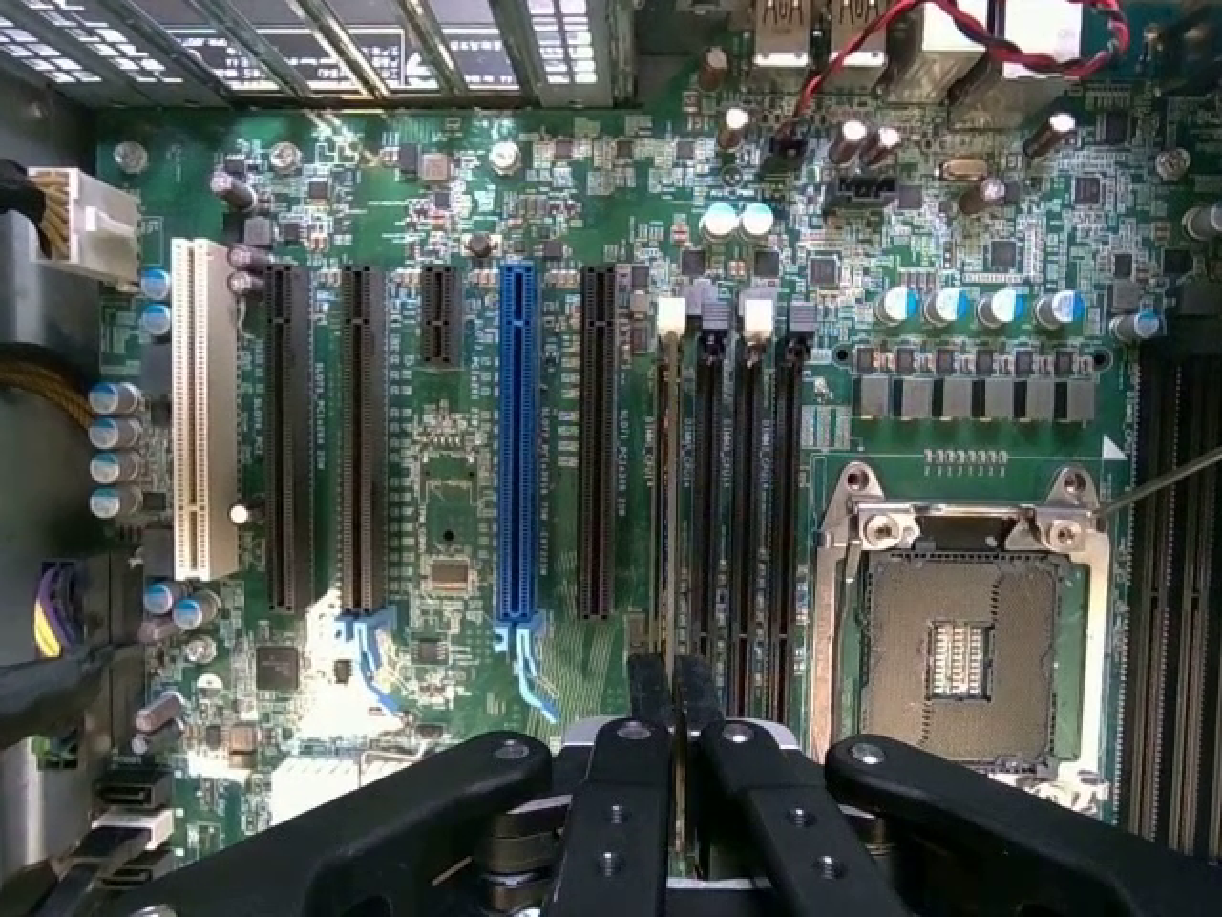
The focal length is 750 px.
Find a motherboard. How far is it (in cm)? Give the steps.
Location: (527, 400)
Edge pixels: (139, 478), (1135, 432)
Apparent span = √((1135 − 139)² + (478 − 432)²) = 997 px
Actual span ≈ 26.6 cm
Depth = focal length × actual span ÷ apparent span = 750 × 26.6 ÷ 997 = 20.0 cm
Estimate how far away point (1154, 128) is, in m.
0.191
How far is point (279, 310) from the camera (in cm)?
19.1
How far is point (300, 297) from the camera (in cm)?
19.5
